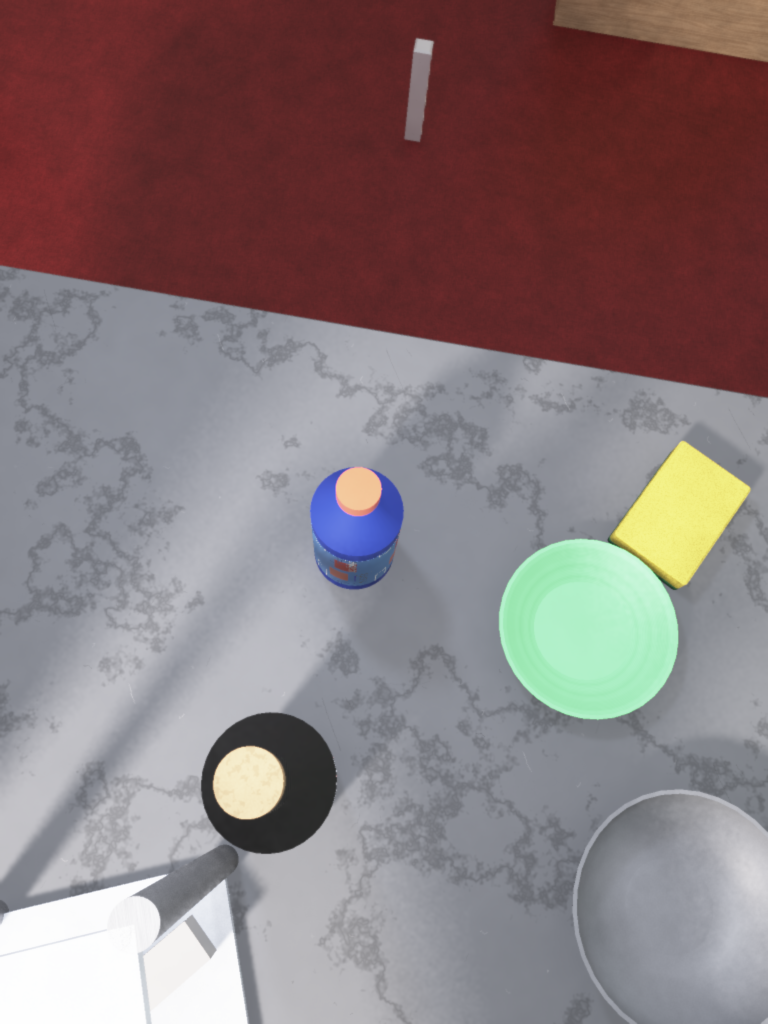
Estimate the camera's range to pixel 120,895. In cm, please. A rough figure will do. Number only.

61

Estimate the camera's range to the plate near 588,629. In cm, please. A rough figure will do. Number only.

70

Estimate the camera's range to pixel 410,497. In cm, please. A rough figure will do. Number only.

73

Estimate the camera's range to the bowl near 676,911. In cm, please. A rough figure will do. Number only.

63

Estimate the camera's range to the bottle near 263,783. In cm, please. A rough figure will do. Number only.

36

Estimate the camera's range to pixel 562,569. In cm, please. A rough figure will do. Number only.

70

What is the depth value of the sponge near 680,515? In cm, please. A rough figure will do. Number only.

71

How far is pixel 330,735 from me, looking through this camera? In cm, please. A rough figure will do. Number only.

66

